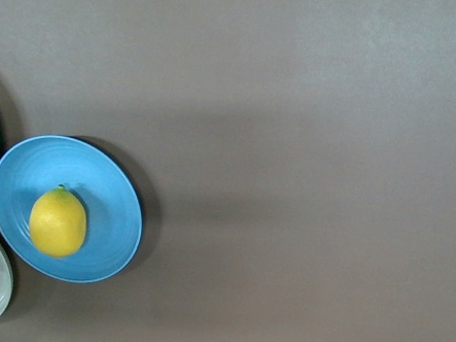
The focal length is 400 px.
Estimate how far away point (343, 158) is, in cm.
48.7
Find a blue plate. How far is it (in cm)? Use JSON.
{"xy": [42, 163], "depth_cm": 50.4}
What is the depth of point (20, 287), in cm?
58.4
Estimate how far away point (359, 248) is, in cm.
52.4
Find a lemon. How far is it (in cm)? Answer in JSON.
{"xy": [58, 218], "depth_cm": 47.7}
